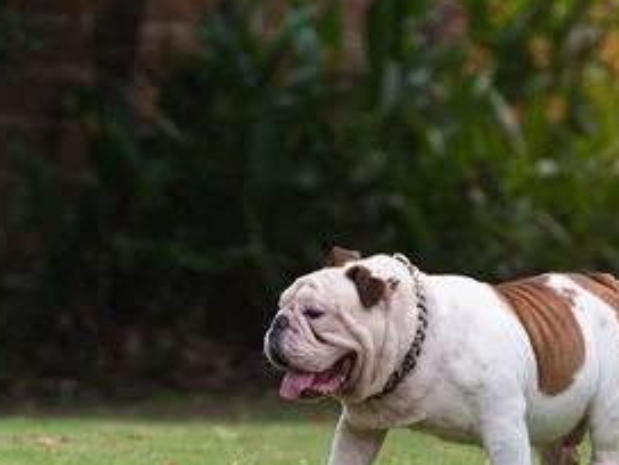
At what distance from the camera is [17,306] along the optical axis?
95.4 feet

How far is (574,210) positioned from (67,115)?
3313 mm

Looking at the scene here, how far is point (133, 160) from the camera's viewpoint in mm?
28690

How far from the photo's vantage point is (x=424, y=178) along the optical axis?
2985 cm

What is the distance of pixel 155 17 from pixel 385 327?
751 inches

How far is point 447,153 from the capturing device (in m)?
29.7

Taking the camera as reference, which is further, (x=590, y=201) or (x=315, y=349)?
(x=590, y=201)

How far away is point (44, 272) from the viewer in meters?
29.1

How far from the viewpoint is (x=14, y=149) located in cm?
2889

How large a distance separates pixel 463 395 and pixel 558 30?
18.7 m

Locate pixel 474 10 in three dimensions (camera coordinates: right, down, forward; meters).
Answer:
(1.09, -1.46, 32.02)

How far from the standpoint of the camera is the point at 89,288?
2906 cm

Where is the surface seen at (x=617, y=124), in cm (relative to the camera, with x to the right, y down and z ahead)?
(210, -74, 3305)

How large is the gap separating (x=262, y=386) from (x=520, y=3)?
5.73 metres

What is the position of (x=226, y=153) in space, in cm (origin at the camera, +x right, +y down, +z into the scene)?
(-49, -47, 2893)

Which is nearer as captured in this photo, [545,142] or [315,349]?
[315,349]

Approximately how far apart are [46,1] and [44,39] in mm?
1167

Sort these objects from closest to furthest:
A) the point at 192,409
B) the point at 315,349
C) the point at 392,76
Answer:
the point at 315,349 < the point at 192,409 < the point at 392,76

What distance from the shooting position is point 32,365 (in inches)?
1134

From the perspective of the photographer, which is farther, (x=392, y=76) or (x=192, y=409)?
(x=392, y=76)

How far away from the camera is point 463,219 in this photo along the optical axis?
2999 centimetres

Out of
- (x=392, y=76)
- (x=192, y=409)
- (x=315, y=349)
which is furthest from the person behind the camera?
(x=392, y=76)

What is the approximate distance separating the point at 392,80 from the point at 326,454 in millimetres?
10860
